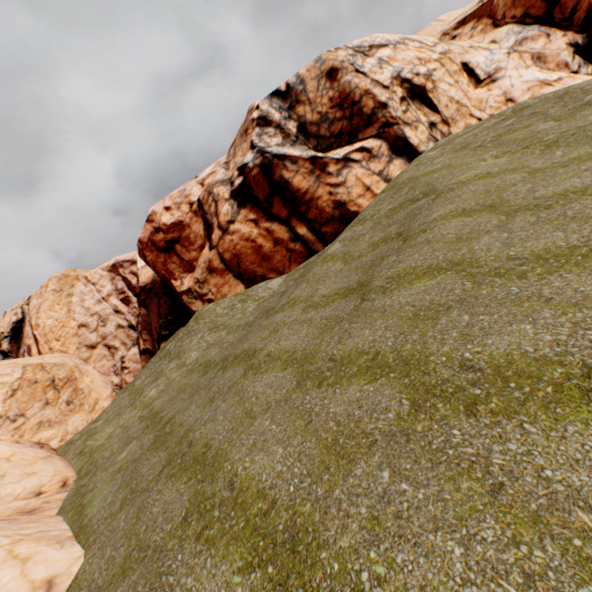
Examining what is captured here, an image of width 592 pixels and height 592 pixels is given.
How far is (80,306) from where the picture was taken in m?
55.0

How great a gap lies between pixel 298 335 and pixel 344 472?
218 inches

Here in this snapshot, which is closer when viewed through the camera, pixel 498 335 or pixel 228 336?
pixel 498 335

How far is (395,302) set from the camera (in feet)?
23.1

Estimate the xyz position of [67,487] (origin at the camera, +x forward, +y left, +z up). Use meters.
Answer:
(12.05, 9.28, -7.81)

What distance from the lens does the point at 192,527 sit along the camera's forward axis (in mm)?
4668

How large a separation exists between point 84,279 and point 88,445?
171ft

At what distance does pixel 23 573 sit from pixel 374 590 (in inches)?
309

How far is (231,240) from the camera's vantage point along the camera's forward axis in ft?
77.3

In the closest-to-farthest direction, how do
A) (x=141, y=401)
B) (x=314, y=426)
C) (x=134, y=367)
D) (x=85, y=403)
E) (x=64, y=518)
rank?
(x=314, y=426), (x=64, y=518), (x=141, y=401), (x=85, y=403), (x=134, y=367)

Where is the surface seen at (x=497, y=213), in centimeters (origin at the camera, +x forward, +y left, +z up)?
(805, -547, 225)

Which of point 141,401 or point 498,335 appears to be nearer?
point 498,335

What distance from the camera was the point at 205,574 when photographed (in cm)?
376

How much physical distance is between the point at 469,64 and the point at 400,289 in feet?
102

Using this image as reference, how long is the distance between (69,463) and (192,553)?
49.2 feet

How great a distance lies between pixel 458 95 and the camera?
910 inches

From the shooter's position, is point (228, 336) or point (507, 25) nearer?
point (228, 336)

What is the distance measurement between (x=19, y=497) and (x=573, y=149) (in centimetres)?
2280

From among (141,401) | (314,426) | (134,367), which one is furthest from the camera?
(134,367)

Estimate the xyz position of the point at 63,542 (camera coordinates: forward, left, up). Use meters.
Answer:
(7.31, 5.75, -6.09)

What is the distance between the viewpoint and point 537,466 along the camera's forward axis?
9.06 feet

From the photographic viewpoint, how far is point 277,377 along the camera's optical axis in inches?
297

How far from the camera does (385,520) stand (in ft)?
10.1
